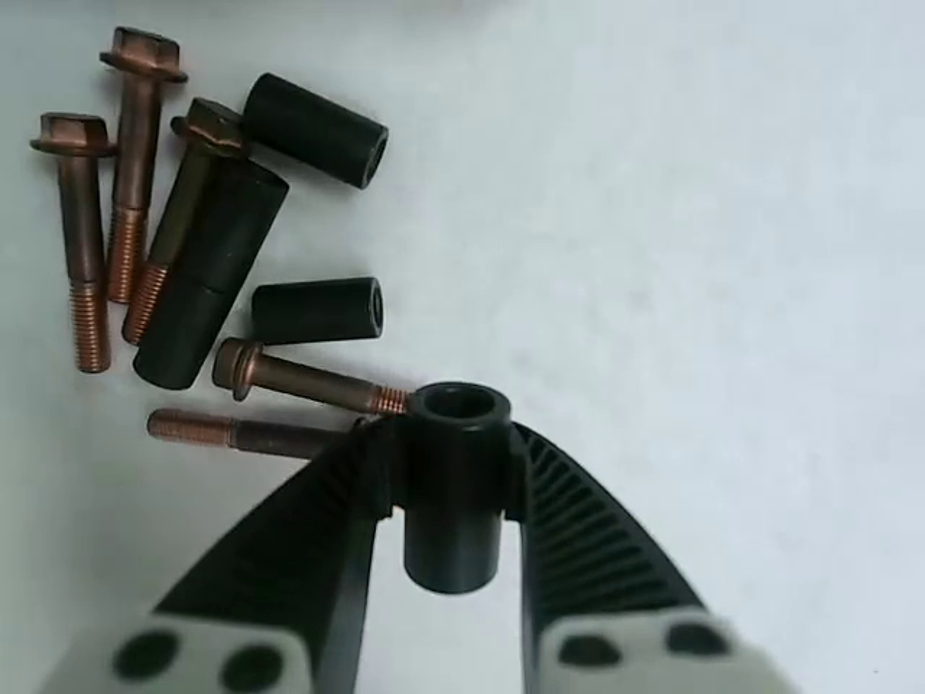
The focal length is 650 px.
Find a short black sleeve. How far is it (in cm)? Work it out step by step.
Position in the image: (453, 508)
Edges: (462, 383), (462, 593)
Span in pixels = 593 − 383 = 210 px
Physical span ≈ 4.1 cm
Distance = focal length × physical span / span in pixels = 650 × 4.1 / 210 = 12.7 cm
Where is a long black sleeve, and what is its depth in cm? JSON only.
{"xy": [210, 273], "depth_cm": 17.5}
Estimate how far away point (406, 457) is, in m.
0.125
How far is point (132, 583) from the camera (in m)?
0.224
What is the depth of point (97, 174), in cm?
17.7
